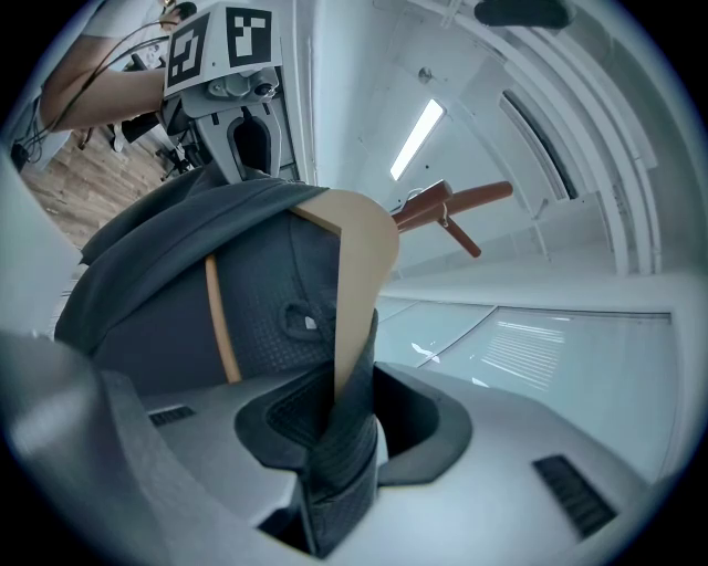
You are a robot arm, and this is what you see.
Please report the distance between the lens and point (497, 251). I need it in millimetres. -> 1256 millimetres
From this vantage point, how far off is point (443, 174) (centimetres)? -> 140.1 centimetres
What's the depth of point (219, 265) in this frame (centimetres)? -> 11.7 centimetres
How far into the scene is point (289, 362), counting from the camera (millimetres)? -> 99 millimetres
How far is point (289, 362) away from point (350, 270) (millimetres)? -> 73 millimetres
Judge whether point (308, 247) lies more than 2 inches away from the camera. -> yes
